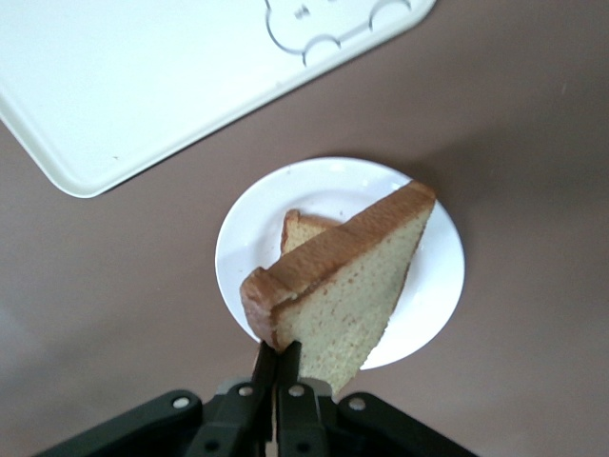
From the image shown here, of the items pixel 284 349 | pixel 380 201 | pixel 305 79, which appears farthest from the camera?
pixel 305 79

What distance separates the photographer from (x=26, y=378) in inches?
20.21

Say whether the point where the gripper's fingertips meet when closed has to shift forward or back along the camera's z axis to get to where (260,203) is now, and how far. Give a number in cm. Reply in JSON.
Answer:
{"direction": "forward", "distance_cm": 15.7}

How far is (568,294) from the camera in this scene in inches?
13.83

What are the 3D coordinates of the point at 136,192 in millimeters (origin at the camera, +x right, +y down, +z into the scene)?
(-169, -37, 364)

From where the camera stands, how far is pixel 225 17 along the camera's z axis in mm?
285

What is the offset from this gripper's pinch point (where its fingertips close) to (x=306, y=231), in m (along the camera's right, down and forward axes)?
(0.011, -0.058, 0.168)

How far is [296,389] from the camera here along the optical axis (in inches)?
4.61

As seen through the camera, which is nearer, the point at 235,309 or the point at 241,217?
the point at 241,217

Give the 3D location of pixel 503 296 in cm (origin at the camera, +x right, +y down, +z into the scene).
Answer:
(19.5, 6.6, 36.2)

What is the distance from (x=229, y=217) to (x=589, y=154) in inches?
11.93

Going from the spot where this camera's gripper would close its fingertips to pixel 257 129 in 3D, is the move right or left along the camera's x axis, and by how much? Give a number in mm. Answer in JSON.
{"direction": "left", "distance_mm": 32}

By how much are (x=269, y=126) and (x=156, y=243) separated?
176mm

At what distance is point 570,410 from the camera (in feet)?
1.348

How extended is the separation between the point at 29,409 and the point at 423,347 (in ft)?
1.897

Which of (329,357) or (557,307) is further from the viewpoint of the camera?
(557,307)

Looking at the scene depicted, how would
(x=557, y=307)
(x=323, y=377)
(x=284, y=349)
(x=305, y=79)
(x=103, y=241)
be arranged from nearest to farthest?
(x=284, y=349) < (x=323, y=377) < (x=305, y=79) < (x=557, y=307) < (x=103, y=241)

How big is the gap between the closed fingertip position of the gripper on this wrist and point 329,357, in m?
0.042

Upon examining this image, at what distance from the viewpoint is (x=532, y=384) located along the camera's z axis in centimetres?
40.2

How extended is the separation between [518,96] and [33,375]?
0.664 metres

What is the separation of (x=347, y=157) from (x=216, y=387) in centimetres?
33.9

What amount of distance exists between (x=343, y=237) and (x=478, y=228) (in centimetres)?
22.4

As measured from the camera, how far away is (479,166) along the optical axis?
12.26 inches

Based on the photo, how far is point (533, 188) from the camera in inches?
12.33

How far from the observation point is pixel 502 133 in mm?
298

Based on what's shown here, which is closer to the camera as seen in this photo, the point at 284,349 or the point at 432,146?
the point at 284,349

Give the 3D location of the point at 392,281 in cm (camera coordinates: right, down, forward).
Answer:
(4.9, 3.0, 21.2)
